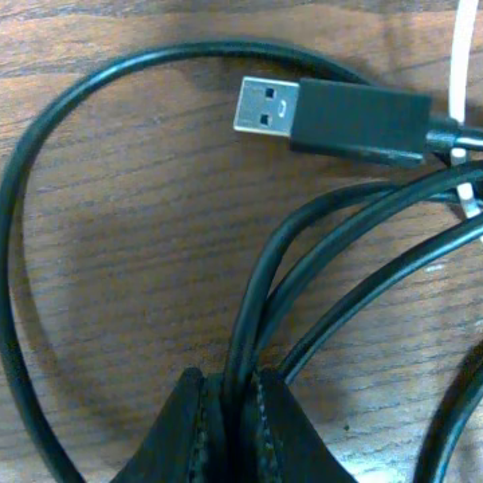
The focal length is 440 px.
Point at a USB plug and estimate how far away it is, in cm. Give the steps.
Pixel: (341, 120)
Endpoints: (238, 103), (426, 132)
Span in the image = √((426 − 238)² + (132 − 103)²) = 190 px
Real span ≈ 4.3 cm
Distance from the camera = focal length × real span ÷ span in the image = 440 × 4.3 ÷ 190 = 10.0 cm
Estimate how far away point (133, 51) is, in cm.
11.1
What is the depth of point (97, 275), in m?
0.108
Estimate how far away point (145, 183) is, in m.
0.109
